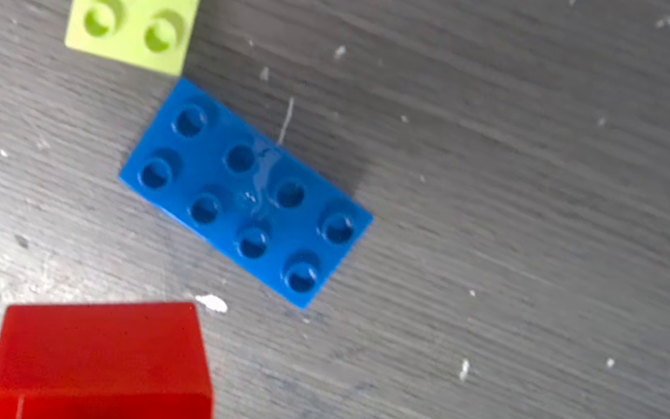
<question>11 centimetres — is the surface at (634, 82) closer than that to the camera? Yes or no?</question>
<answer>No</answer>
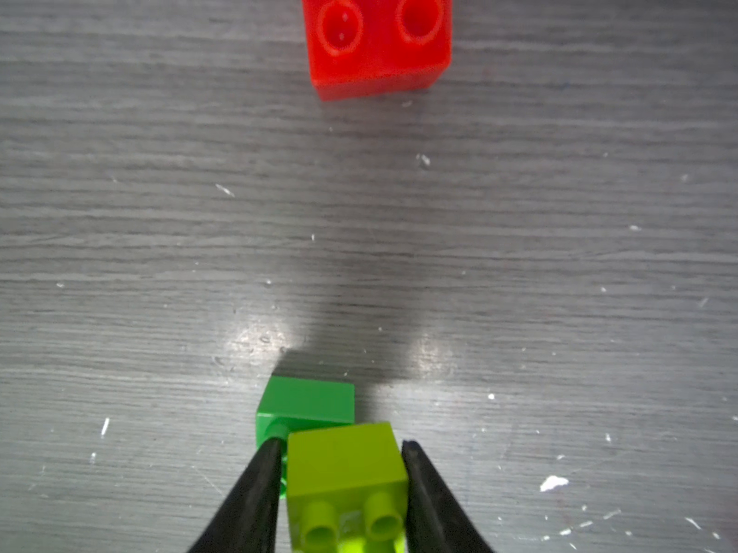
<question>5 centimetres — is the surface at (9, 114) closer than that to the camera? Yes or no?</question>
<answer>No</answer>
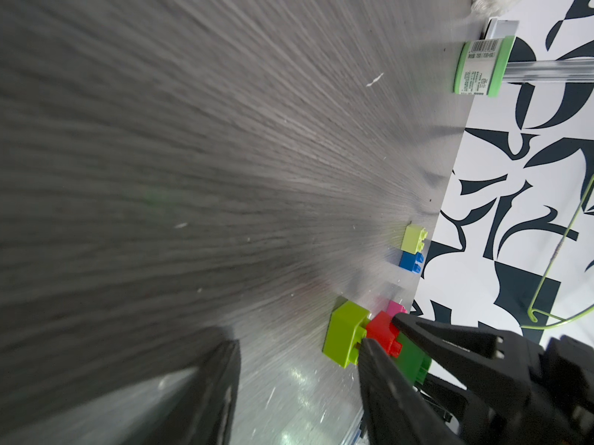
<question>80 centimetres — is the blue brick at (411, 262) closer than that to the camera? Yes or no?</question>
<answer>Yes</answer>
